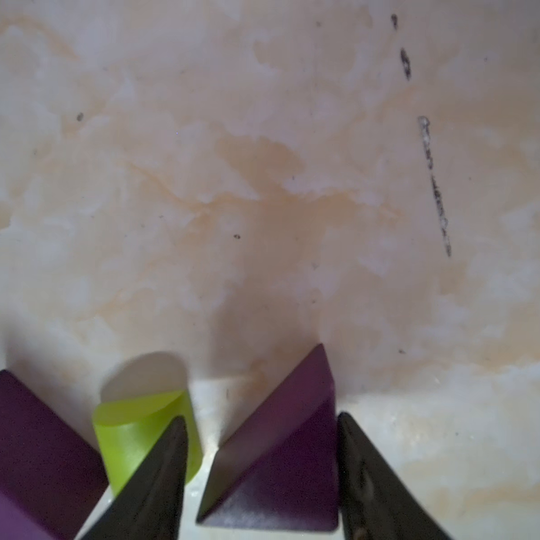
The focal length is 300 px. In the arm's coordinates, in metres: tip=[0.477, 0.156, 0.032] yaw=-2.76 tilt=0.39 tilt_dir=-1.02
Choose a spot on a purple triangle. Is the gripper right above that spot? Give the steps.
Purple triangle: at (20, 479)
Going straight down, the gripper lands at: (256, 439)
Gap right in the image ≈ -0.072 m
Gap up in the image ≈ -0.011 m
Image right, in the arm's axes = (cos(yaw), sin(yaw)) = (cos(-2.76), sin(-2.76)) = (-0.928, -0.372)
Image up, in the arm's axes = (-sin(yaw), cos(yaw)) = (0.372, -0.928)
Move = gap right × image right + gap up × image up = -0.072 × (-0.928, -0.372) + (-0.011) × (0.372, -0.928) = (0.063, 0.037) m
Goal = tip + move = (0.477, 0.156) + (0.063, 0.037) = (0.540, 0.193) m
Distance to move = √(0.063² + 0.037²) = 0.073 m
Lined up (within 0.02 m)? 0.073 ≥ 0.02, so no
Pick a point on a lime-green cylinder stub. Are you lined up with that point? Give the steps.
Lime-green cylinder stub: at (132, 422)
Going straight down, the gripper lands at: (256, 439)
Gap right in the image ≈ -0.039 m
Gap up in the image ≈ 0.004 m
Image right, in the arm's axes = (cos(yaw), sin(yaw)) = (cos(-2.76), sin(-2.76)) = (-0.928, -0.372)
Image up, in the arm's axes = (-sin(yaw), cos(yaw)) = (0.372, -0.928)
Move = gap right × image right + gap up × image up = -0.039 × (-0.928, -0.372) + 0.004 × (0.372, -0.928) = (0.038, 0.011) m
Goal = tip + move = (0.477, 0.156) + (0.038, 0.011) = (0.515, 0.167) m
Distance to move = √(0.038² + 0.011²) = 0.040 m
Lined up (within 0.02 m)? 0.040 ≥ 0.02, so no
